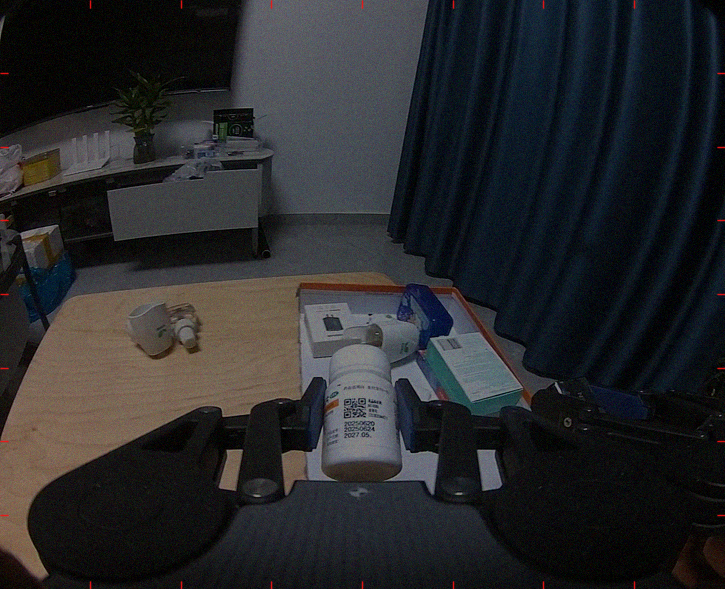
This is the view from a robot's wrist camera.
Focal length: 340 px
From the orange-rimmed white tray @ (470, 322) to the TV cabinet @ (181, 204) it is 110.8 cm.
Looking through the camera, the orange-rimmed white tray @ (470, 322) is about 44.9 cm away.
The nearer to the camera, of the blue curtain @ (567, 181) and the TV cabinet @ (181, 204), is the blue curtain.
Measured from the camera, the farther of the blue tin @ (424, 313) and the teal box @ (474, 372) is the blue tin.
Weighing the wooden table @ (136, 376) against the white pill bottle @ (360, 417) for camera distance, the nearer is the white pill bottle.
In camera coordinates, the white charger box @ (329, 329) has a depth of 40.7 cm.
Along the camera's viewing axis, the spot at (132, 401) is 29.8 cm out.
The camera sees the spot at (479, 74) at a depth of 101.7 cm.
